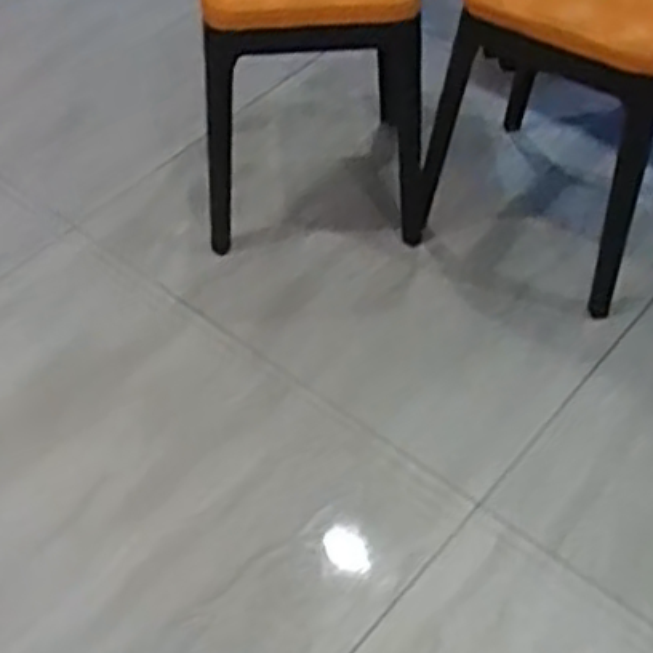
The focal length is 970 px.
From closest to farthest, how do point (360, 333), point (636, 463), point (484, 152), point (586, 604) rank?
point (586, 604) → point (636, 463) → point (360, 333) → point (484, 152)

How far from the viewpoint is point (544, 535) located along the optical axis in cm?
119.8

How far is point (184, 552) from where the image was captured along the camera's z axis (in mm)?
1181

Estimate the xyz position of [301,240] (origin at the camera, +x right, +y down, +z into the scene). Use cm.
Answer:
(-3.9, -13.4, 152.7)

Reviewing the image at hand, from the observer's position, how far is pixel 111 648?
1106 millimetres

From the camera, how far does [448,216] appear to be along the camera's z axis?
1544 mm

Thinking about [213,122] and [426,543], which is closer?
[426,543]

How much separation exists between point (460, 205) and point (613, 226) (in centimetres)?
28.7

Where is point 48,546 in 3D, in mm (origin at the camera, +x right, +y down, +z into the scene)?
(-343, 272, 1189)

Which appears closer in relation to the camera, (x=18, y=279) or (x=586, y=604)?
(x=586, y=604)

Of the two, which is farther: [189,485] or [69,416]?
[69,416]

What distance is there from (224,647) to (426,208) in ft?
2.42

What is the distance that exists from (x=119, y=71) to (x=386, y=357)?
2.597 ft

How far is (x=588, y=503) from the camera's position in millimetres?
1231

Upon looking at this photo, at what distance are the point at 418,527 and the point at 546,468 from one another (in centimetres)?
18.9

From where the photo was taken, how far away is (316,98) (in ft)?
5.65

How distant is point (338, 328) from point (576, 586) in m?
0.49

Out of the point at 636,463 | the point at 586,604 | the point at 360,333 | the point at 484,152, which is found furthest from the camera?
the point at 484,152

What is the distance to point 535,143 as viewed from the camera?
5.556 ft

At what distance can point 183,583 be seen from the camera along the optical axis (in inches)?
45.64

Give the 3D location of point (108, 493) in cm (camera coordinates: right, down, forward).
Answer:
(-27.9, 21.4, 123.3)

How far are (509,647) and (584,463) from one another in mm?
276

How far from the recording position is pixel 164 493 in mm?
1221
